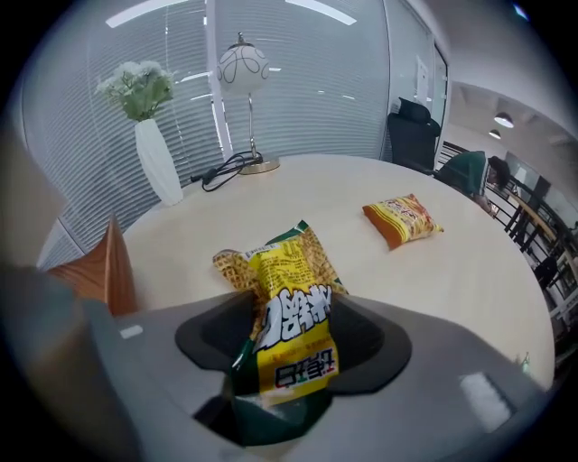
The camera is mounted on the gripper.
<question>camera to the yellow snack packet near (286, 297) distance pls
(Unit: inches) Format: JSON</question>
<answer>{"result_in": 3.5}</answer>
<question>Find the depth of the surface at (291, 106). (Unit: inches) Format: JSON</question>
<answer>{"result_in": 19.6}</answer>
<question>what is distance between the surface at (232, 173) and the yellow snack packet near (286, 297)
(Unit: inches) Format: JSON</question>
<answer>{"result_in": 16.8}</answer>
<question>Find the depth of the surface at (390, 187). (Unit: inches) Format: JSON</question>
<answer>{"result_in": 10.7}</answer>
<question>Estimate the distance that separates the surface at (390, 187) and the surface at (353, 272). (Unit: inches) Format: JSON</question>
<answer>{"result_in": 10.5}</answer>
<question>Estimate how far from the lens the surface at (306, 115) is. (Unit: inches) Format: JSON</question>
<answer>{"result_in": 21.6}</answer>
